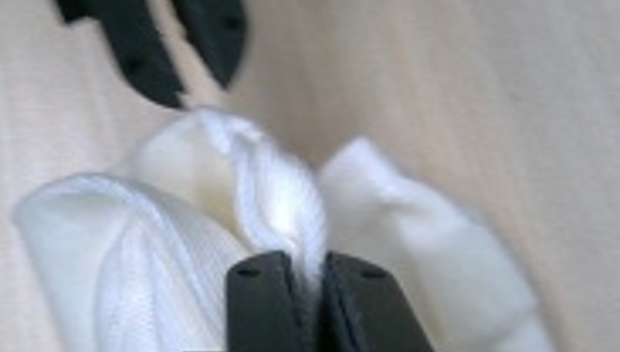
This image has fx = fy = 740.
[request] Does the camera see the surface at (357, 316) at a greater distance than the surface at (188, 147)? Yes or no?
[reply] no
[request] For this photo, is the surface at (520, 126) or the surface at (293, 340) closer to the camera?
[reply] the surface at (293, 340)
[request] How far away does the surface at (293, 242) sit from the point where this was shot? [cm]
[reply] approximately 9.3 cm
